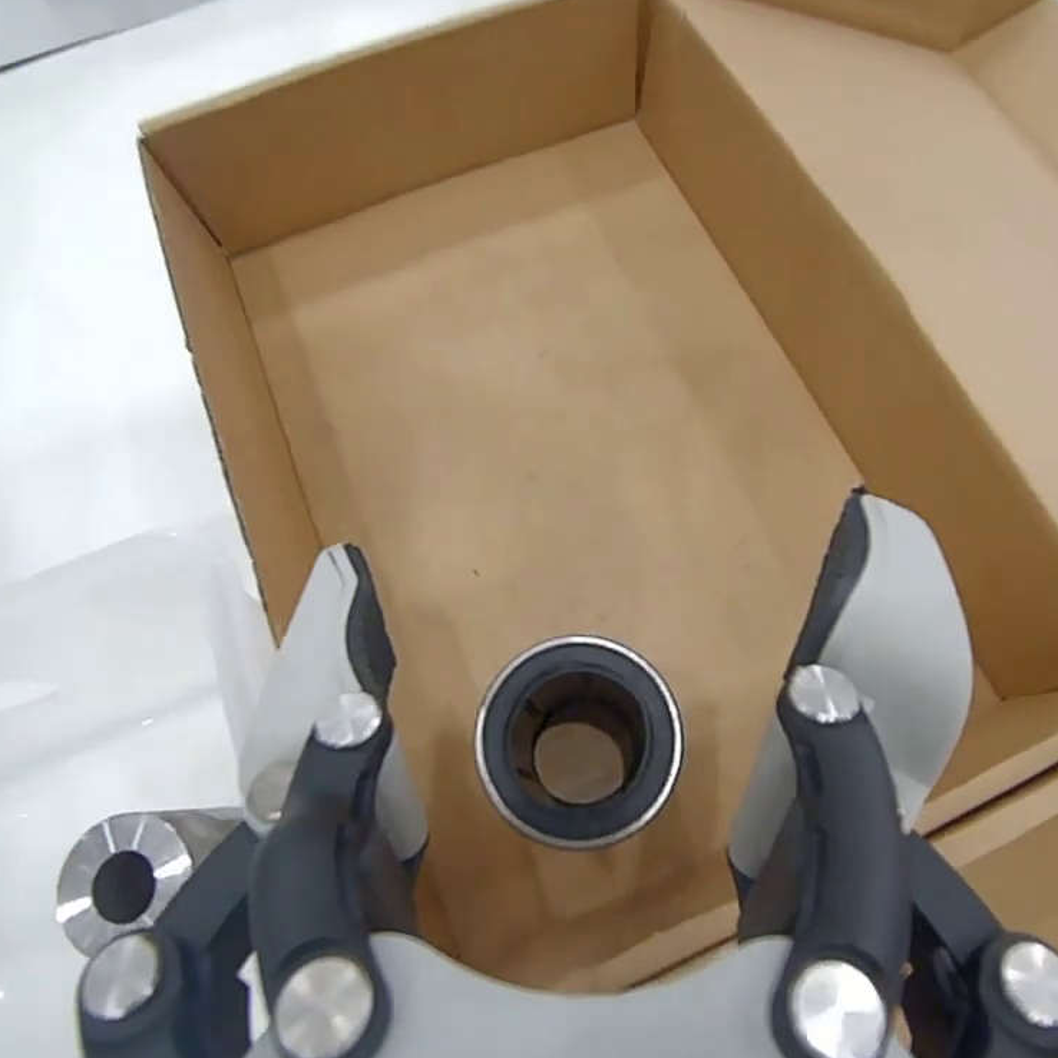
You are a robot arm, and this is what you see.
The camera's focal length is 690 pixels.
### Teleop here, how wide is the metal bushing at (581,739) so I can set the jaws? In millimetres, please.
50 mm wide.

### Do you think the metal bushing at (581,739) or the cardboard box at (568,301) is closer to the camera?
The nearer one is the metal bushing.

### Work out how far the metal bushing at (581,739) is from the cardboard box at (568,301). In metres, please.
Around 0.178 m, point to point.

